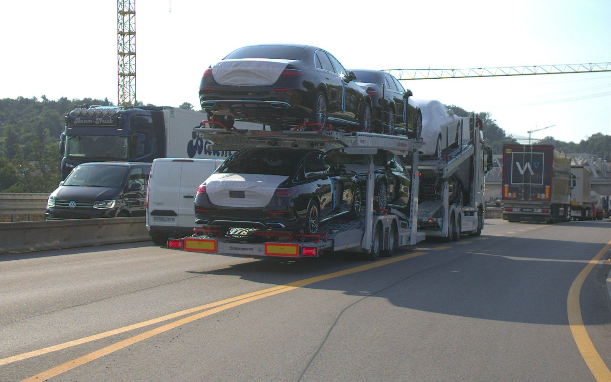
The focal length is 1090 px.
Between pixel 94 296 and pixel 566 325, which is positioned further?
pixel 94 296

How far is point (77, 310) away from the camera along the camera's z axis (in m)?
12.2

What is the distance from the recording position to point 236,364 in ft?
28.9

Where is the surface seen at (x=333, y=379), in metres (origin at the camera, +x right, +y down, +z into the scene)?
(0.23, 1.47, 8.37)

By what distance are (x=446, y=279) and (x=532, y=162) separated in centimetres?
3975

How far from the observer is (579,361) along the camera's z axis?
9.24 metres

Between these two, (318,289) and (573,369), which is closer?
(573,369)

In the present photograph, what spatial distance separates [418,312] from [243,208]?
5021mm

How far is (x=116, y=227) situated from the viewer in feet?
79.6

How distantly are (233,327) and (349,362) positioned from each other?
2.19 metres

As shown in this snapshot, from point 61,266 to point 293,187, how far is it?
4.14 m

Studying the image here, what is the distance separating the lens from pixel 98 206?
26.9 metres

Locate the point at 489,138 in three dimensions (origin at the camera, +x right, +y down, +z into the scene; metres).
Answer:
(5.74, -1.47, 33.61)

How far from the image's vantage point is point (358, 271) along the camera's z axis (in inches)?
713

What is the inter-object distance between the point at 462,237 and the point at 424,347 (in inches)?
803

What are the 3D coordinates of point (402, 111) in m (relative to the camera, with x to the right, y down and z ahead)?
(2.12, -1.60, 23.26)

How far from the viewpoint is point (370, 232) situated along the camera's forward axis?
20.2 metres

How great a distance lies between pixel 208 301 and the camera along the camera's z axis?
1313cm

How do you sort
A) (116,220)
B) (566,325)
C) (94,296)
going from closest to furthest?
(566,325), (94,296), (116,220)

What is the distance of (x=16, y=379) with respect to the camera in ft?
26.4

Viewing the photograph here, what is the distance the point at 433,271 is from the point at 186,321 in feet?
26.7

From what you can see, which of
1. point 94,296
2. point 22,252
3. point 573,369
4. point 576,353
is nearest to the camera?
point 573,369

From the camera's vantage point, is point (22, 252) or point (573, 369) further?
point (22, 252)
